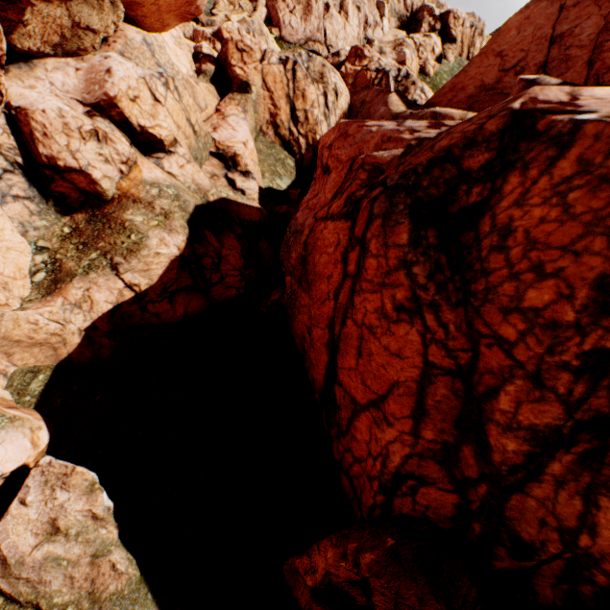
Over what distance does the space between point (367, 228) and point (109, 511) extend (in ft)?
33.8

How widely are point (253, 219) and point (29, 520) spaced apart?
50.8 ft

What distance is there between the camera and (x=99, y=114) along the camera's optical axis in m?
13.3

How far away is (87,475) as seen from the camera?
7979 mm

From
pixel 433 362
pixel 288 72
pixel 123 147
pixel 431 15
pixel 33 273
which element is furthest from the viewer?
pixel 431 15

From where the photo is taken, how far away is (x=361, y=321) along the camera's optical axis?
9.23 metres

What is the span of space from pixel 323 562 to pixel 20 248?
48.5ft

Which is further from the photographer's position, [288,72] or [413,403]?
[288,72]

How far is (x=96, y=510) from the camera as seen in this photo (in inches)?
303

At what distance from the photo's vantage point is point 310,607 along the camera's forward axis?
7821 millimetres

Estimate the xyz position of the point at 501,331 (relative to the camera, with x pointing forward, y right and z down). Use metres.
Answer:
(6.51, 4.17, 0.57)

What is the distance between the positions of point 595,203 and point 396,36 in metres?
58.4

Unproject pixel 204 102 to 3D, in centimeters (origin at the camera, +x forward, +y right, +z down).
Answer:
(2339, -766, -1542)

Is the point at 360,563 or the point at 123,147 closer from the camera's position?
the point at 360,563

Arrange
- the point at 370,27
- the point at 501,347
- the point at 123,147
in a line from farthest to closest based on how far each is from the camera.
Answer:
the point at 370,27, the point at 123,147, the point at 501,347

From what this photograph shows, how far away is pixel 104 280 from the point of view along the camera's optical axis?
40.9 ft

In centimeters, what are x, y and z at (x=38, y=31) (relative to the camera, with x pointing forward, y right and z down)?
(1262, -1092, -1124)

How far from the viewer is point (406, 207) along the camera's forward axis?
842 cm

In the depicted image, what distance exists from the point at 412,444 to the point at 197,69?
3224cm

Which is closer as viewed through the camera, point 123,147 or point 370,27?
point 123,147

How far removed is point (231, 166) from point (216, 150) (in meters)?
1.38

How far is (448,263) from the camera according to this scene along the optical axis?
8264 mm

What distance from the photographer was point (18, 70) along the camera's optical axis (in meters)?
13.0
